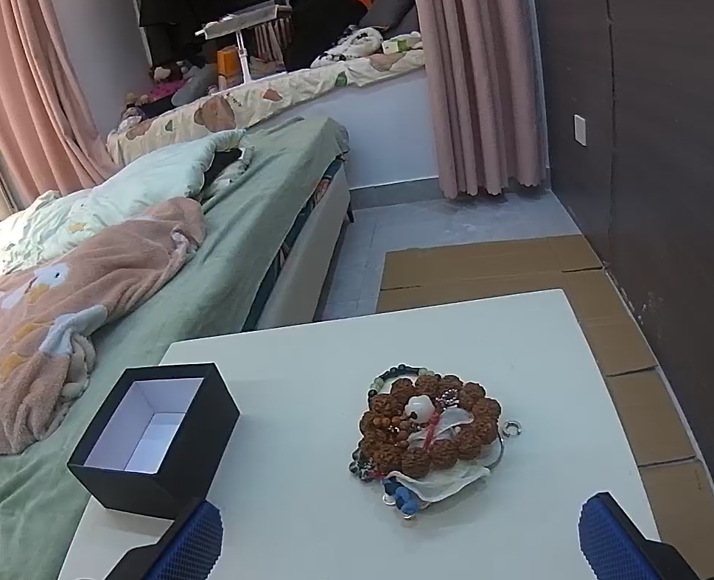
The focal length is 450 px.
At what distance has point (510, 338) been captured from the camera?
0.384 m

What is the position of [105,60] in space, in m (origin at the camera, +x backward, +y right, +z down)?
(-1.989, -1.398, -1.330)

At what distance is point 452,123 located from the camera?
160.3 centimetres

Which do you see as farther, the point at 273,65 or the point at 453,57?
the point at 273,65

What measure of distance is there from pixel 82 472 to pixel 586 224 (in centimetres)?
147.9

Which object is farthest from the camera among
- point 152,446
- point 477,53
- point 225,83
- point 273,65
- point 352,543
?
point 273,65

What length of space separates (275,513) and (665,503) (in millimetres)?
688

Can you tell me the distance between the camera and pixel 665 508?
573 mm

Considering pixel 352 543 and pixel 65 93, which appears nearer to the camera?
pixel 352 543

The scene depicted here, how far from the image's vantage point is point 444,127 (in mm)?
1602

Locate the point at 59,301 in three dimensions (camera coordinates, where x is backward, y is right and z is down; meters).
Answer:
(-0.581, -0.453, -0.004)

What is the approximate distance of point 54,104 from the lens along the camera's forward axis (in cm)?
167.7

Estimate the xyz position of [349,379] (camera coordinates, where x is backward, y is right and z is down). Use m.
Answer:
(-0.390, -0.007, 0.078)

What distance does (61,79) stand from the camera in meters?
1.675

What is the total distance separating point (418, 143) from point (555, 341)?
5.249 feet

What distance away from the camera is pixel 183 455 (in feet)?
0.967

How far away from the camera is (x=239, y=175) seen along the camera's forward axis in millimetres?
1117

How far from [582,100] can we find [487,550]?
1.357m

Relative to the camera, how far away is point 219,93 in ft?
5.946

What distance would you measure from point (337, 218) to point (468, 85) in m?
0.694

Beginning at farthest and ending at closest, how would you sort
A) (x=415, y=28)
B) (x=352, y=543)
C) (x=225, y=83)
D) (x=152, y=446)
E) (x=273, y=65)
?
(x=273, y=65)
(x=225, y=83)
(x=415, y=28)
(x=152, y=446)
(x=352, y=543)

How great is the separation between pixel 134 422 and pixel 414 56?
1673mm

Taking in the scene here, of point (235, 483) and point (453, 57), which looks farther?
point (453, 57)
